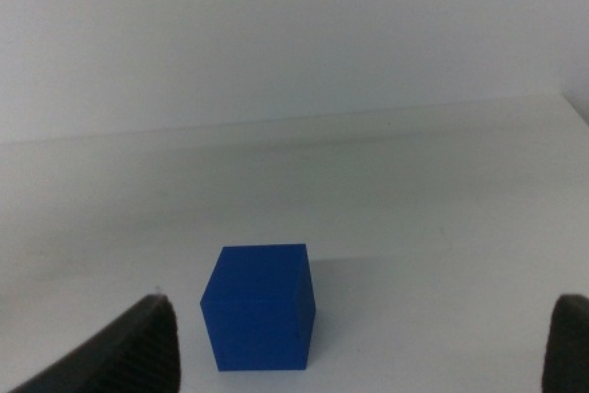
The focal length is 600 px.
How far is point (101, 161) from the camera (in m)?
0.603
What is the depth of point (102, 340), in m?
0.097
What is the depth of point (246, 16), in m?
0.591
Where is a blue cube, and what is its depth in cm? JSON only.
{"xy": [256, 299], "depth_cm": 30.8}
